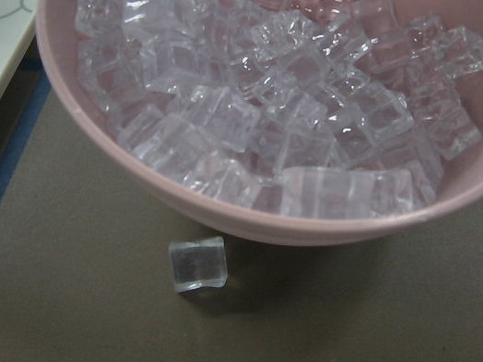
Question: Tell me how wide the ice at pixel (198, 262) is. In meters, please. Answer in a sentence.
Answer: Width-wise, the ice at pixel (198, 262) comes in at 0.025 m.

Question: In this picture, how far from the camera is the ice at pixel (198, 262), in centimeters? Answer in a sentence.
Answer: Relative to the camera, the ice at pixel (198, 262) sits at a depth of 20.7 cm.

